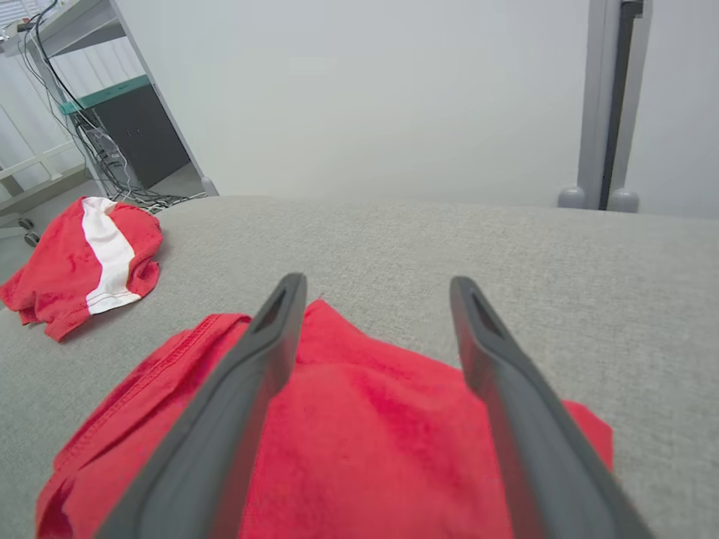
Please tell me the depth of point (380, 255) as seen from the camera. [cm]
Roughly 30.9 centimeters.
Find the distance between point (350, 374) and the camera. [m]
About 0.171 meters from the camera.
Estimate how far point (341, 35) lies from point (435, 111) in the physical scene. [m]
Somewhere around 0.201 meters.
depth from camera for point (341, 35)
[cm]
59.9 centimeters or so.
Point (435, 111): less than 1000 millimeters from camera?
Yes
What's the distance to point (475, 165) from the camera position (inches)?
Looks like 24.1 inches.
